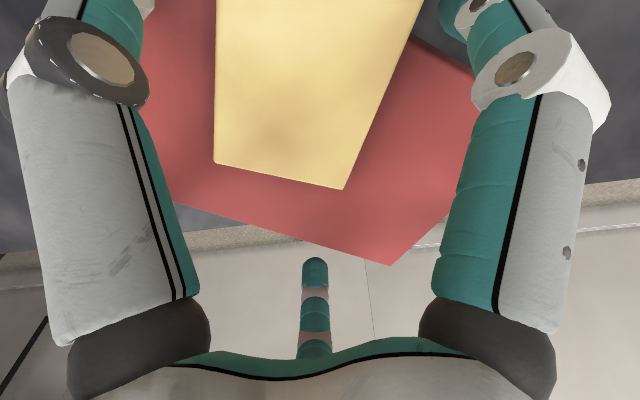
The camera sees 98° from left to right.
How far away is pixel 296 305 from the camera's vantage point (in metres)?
0.89

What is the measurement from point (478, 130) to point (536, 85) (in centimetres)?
1.1

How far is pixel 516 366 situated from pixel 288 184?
0.12m

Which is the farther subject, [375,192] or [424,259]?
[424,259]

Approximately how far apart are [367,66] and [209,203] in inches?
4.24

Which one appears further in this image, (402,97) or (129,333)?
(402,97)

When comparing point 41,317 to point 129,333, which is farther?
point 41,317

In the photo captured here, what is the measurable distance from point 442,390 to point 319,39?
0.308 ft

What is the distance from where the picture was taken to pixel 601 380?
24.62 inches

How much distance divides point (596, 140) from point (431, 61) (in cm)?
13.0

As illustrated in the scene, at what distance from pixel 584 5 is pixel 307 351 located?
0.19m

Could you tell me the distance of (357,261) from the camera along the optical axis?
3.166 ft

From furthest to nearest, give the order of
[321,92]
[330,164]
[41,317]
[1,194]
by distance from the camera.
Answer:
[41,317] > [1,194] > [330,164] > [321,92]

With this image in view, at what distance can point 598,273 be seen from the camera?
0.80 meters

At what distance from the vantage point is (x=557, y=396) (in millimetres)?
618

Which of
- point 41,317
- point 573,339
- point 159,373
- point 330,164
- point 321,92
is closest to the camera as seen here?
point 159,373

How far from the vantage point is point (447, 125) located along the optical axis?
0.401 feet

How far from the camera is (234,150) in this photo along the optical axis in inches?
4.63

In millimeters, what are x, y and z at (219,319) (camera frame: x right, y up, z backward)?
(-319, -380, -896)

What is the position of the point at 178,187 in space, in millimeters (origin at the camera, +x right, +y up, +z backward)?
(-74, 7, -147)

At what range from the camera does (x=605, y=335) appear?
0.69m

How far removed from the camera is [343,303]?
863 mm

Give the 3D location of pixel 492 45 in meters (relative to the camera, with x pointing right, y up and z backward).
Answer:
(0.038, 0.034, -0.062)
